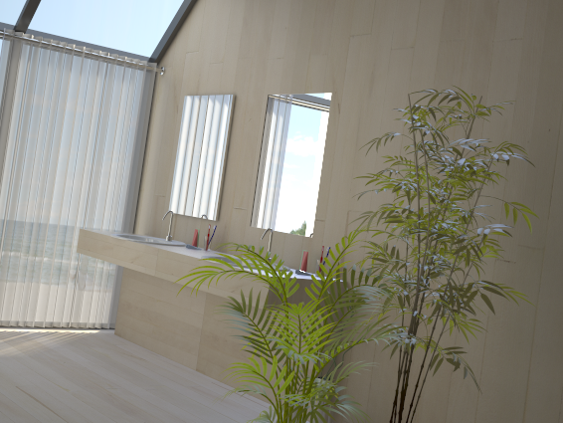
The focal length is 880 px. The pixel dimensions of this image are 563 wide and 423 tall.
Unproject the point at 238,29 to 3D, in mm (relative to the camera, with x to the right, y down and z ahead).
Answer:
(-300, -1266, 6085)

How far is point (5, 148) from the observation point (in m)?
6.22

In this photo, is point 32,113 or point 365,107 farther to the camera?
point 32,113

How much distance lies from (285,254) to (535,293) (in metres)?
1.86

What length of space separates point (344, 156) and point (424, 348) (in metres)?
1.40

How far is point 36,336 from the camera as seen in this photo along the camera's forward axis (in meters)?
6.27

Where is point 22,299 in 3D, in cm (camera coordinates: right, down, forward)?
(-186, 63, 645)

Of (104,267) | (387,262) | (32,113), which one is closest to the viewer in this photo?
(387,262)

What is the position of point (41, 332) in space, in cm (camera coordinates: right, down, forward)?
(-173, 87, 645)

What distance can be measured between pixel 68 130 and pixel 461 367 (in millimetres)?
3588

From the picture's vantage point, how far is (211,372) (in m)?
5.66

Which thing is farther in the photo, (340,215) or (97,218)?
(97,218)

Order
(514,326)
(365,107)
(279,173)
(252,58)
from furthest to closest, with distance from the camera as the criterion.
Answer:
(252,58) → (279,173) → (365,107) → (514,326)

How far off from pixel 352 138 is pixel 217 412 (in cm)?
168

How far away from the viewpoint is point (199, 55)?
647cm

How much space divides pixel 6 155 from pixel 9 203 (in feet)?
1.12

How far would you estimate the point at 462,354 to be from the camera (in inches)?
165

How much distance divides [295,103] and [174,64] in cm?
164

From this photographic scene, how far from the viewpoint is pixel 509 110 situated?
4.11 metres

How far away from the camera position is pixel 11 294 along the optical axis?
6.35m

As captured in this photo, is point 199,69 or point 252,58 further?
point 199,69

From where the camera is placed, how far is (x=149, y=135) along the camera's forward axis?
6.95 metres

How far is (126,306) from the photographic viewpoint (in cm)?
667
